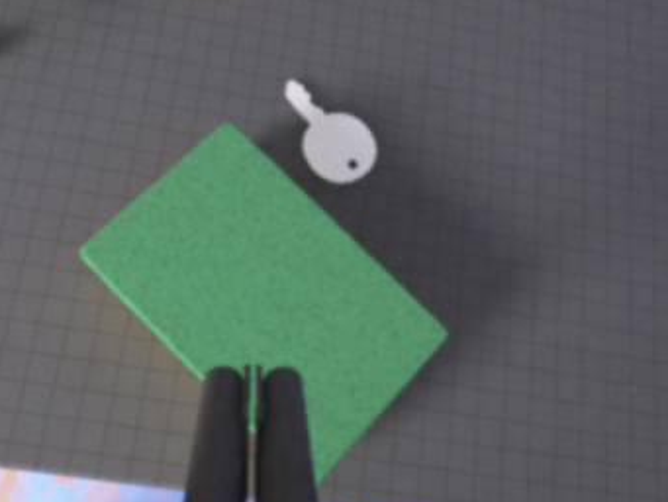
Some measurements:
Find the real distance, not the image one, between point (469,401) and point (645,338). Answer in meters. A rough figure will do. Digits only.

0.07

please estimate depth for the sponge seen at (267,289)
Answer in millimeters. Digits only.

161

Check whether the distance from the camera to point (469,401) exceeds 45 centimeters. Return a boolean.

false

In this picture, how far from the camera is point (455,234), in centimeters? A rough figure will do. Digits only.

21

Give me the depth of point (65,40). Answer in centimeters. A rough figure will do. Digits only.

19

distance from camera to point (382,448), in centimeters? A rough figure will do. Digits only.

18

